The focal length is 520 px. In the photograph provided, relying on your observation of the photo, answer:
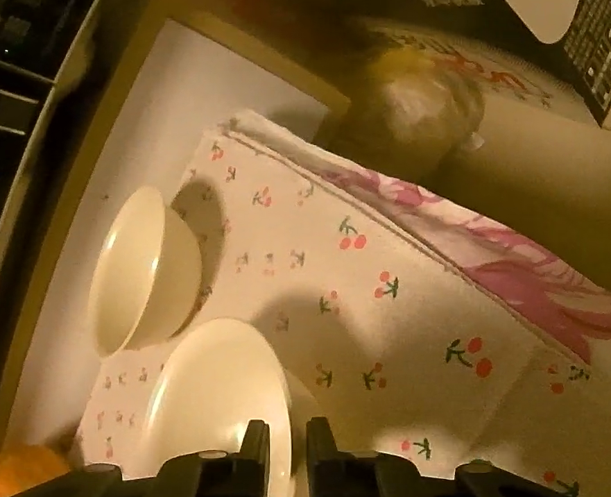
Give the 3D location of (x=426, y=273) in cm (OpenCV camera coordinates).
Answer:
(4.2, 0.8, 17.6)

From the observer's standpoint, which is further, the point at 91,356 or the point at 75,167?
the point at 91,356

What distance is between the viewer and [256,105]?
40.8cm

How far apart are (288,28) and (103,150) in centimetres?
35.7

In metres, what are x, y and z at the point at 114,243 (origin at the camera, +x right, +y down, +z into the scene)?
(-0.133, -0.005, 0.345)

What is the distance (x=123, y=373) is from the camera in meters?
0.363

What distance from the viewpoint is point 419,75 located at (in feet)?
1.760

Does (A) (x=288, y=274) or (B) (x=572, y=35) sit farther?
(B) (x=572, y=35)

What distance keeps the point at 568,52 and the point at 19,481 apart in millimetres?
576

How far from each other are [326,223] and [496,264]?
0.085 metres

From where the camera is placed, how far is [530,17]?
1.149 ft

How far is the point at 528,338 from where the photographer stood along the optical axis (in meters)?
0.137

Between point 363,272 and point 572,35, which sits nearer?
point 363,272

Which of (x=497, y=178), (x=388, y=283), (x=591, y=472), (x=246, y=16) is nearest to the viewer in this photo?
(x=591, y=472)

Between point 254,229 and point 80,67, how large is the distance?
0.592 feet

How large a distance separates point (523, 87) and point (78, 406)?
532mm

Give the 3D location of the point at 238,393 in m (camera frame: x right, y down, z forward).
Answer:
(-0.024, 0.052, 0.182)

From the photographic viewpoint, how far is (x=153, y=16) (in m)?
0.342

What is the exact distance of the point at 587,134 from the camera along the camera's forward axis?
462 millimetres

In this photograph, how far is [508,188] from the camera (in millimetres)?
521

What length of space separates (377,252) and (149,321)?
142 mm

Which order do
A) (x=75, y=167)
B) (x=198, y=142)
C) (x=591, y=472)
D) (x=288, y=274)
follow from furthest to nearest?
(x=198, y=142) → (x=75, y=167) → (x=288, y=274) → (x=591, y=472)

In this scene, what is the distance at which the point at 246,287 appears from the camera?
0.880 ft
